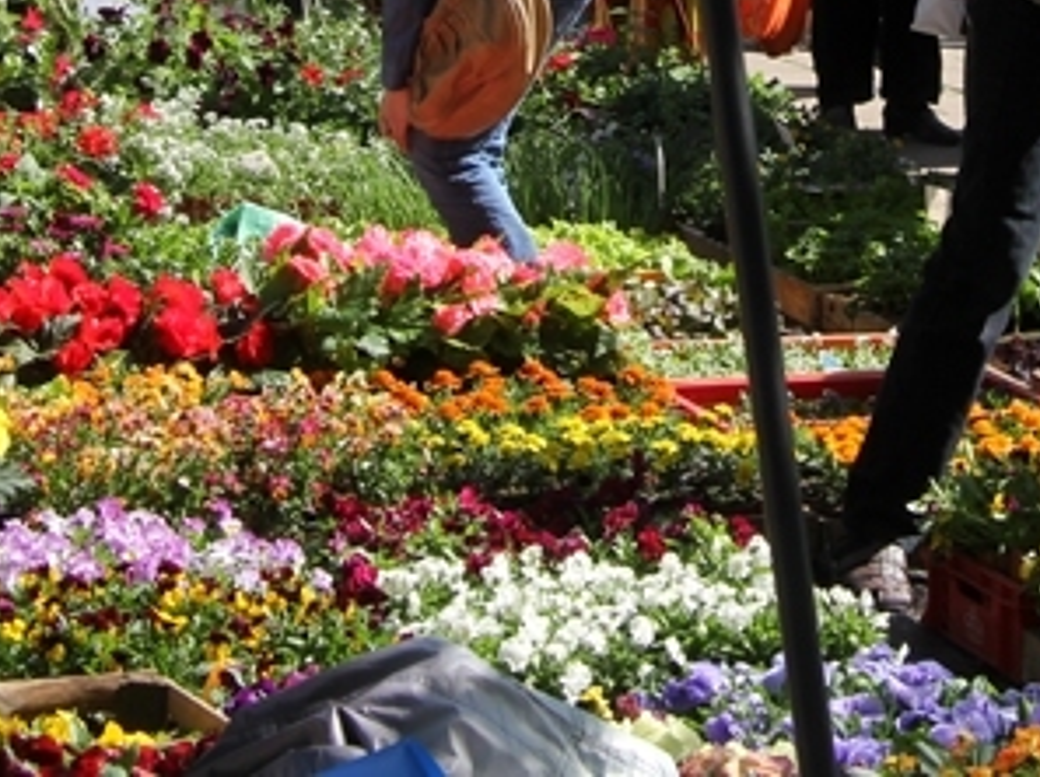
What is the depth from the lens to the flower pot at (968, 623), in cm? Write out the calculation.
Edges: (933, 551), (1017, 680)
Physical span parallel to the image plane ≈ 26.2 cm
Apparent span = sqrt((1017 - 933)^2 + (680 - 551)^2) = 154 px
Focal length ≈ 3420 px
Distance = focal length * physical span / apparent span = 3420 * 26.2 / 154 = 581.8 cm
